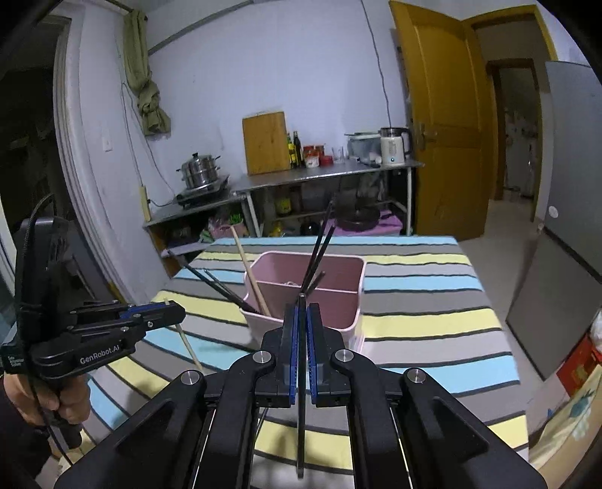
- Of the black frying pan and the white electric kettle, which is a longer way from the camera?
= black frying pan
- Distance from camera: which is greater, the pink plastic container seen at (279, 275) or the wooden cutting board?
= wooden cutting board
